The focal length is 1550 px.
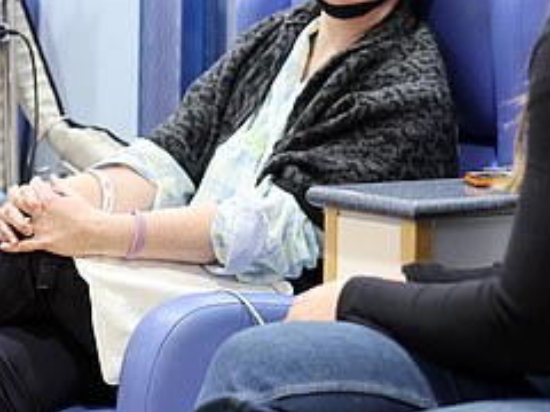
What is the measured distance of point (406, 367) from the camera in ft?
4.95

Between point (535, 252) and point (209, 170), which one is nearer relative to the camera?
point (535, 252)

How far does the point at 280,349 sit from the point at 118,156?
3.50ft

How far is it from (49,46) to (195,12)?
89 centimetres

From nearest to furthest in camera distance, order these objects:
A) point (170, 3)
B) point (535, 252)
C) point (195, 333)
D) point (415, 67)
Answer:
point (535, 252) → point (195, 333) → point (415, 67) → point (170, 3)

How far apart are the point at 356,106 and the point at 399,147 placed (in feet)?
0.28

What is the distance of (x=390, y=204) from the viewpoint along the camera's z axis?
1832 mm

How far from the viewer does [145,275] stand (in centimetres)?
215

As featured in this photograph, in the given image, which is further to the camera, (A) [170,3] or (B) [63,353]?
(A) [170,3]

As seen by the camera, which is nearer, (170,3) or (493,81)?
(493,81)

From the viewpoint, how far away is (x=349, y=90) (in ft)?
7.47

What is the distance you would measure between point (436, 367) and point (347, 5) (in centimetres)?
93

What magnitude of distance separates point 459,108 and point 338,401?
989 millimetres

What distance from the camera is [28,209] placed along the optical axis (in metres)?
2.27

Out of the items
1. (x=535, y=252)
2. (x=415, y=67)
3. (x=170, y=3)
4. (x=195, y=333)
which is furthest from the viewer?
(x=170, y=3)

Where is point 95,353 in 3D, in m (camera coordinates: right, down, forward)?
(-0.27, 0.22, 2.30)

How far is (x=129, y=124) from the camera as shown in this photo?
3938mm

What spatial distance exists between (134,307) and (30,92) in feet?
5.06

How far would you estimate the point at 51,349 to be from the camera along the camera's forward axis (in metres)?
2.28

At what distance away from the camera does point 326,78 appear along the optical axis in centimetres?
231

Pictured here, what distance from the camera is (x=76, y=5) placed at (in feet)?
13.4

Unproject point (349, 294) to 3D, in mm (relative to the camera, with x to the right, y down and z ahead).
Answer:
(75, 90, 1583)

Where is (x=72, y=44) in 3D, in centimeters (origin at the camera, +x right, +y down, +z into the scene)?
(-54, -43, 410)
